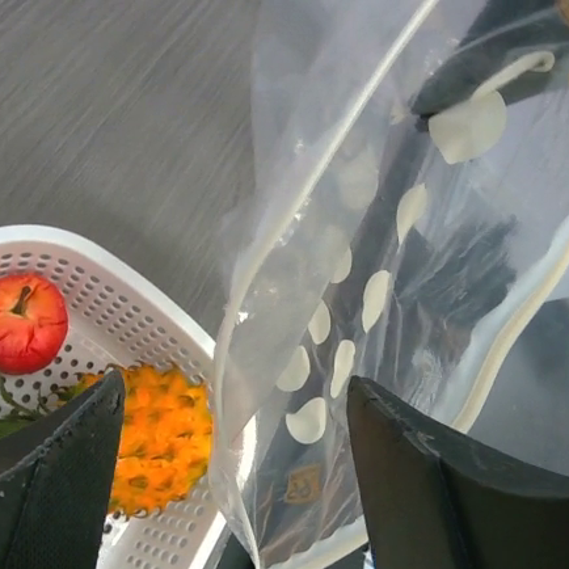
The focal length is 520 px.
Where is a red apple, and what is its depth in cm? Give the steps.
Pixel: (16, 313)
Edges: (4, 279), (27, 373)
Size in pixels = sqrt((27 - 4)**2 + (373 - 279)**2) = 97 px
True size ~ 6.2 cm
Depth = focal length * true size / size in pixels = 520 * 6.2 / 97 = 33.2 cm
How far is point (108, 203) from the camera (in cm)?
44.1
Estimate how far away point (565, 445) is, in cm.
72.8
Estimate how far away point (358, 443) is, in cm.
13.1
